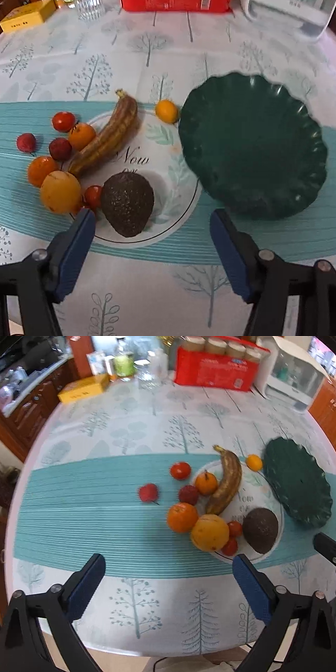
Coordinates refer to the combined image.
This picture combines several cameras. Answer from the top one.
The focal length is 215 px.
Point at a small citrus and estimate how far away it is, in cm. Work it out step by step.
Position in the image: (167, 111)
Opposite edges: (155, 105), (178, 117)
Span in the image = sqrt((178 - 155)^2 + (117 - 105)^2) = 26 px
Physical span: about 3.7 cm
Distance = focal length * physical span / span in the image = 215 * 3.7 / 26 = 30.6 cm
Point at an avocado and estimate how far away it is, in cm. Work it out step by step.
Position in the image: (127, 203)
Opposite edges: (107, 179), (147, 222)
Span in the image = sqrt((147 - 107)^2 + (222 - 179)^2) = 59 px
Physical span: about 6.5 cm
Distance = focal length * physical span / span in the image = 215 * 6.5 / 59 = 23.7 cm
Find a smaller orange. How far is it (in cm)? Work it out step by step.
Position in the image: (81, 136)
Opposite edges: (71, 145), (90, 125)
Span in the image = sqrt((90 - 71)^2 + (145 - 125)^2) = 28 px
Physical span: about 3.8 cm
Distance = focal length * physical span / span in the image = 215 * 3.8 / 28 = 29.2 cm
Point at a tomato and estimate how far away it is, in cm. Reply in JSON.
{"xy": [63, 121], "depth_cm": 30.2}
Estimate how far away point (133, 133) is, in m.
0.313
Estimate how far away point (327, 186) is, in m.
0.259
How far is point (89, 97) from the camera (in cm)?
34.9
